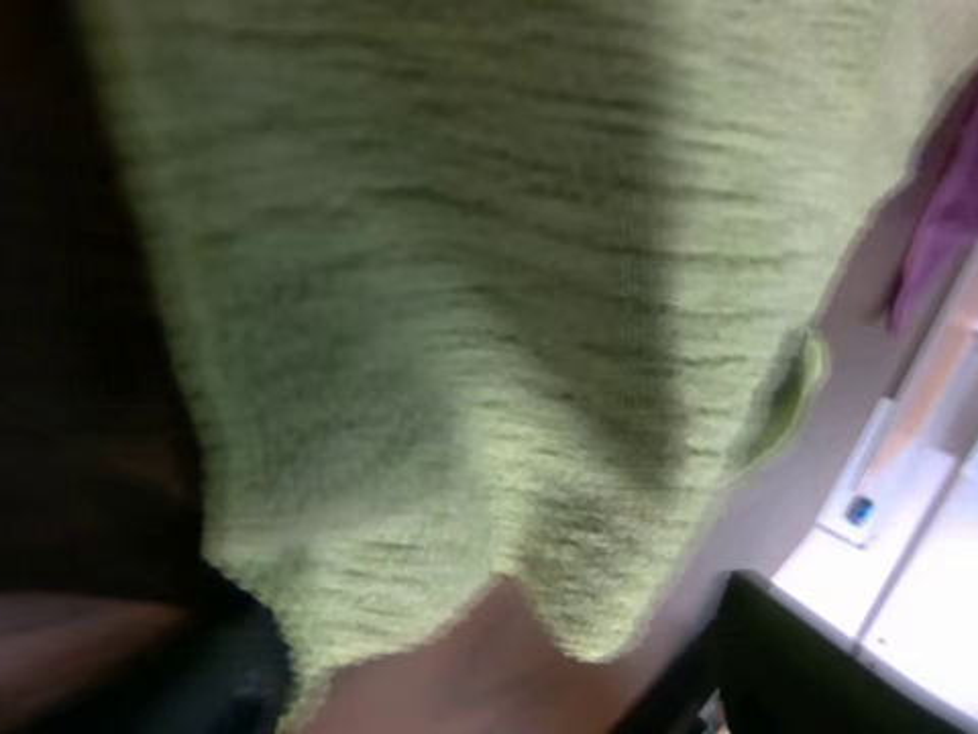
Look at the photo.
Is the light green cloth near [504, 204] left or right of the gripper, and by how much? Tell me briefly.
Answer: Around 0.1 in to the right.
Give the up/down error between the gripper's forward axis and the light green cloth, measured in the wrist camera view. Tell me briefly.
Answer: Should be 2.1 in up.
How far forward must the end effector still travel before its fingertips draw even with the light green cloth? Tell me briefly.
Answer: About 0.4 in along the axis.
